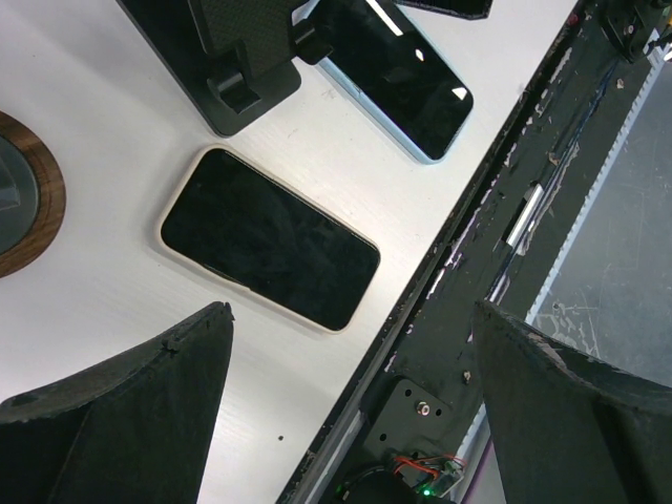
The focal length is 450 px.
The surface at (176,122) is at a depth of 28.1 centimetres.
The additional distance from the camera to the surface at (270,463), beyond the surface at (76,456), is 25.9 centimetres.
The estimated depth of the surface at (423,111) from the camera is 35.0 centimetres.
From where the picture was taken, the surface at (374,389) is about 36.1 centimetres away.
The surface at (365,230) sits 34.7 centimetres from the camera.
